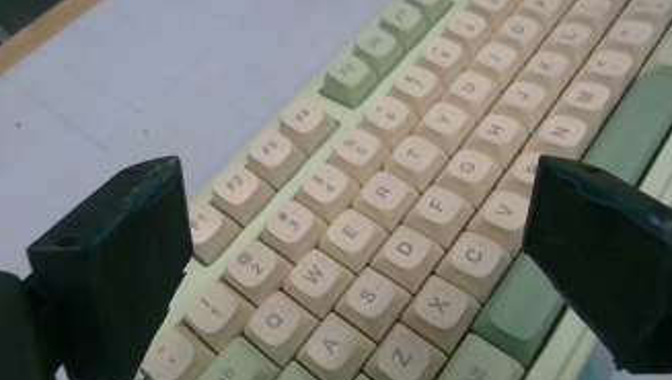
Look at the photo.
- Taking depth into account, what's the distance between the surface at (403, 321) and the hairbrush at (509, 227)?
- I can't see the hairbrush here.
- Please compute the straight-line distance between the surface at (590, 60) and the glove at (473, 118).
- This photo doesn't show any glove.
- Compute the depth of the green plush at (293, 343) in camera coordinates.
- I'd need a view that shows the green plush, and this one doesn't.
